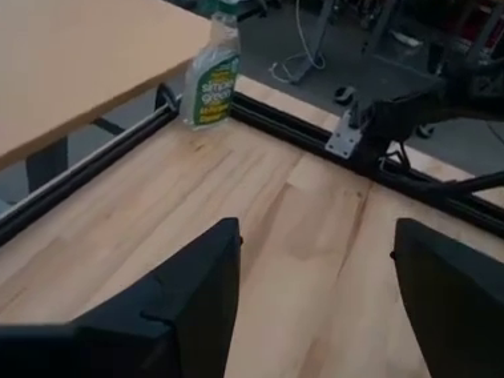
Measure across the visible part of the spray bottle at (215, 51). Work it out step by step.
True size ≈ 6.9 cm
Opposite edges: (201, 49), (240, 56)
Size in pixels = √((240 − 201)² + (56 − 49)²) = 40 px
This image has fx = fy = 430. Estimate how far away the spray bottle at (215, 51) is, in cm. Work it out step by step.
Depth = focal length × true size / size in pixels = 430 × 6.9 / 40 = 74.2 cm
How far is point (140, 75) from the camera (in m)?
0.838
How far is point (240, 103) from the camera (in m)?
0.912
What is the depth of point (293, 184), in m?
0.767
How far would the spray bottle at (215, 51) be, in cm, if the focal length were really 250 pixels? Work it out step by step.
Depth = focal length × true size / size in pixels = 250 × 6.9 / 40 = 43.1 cm
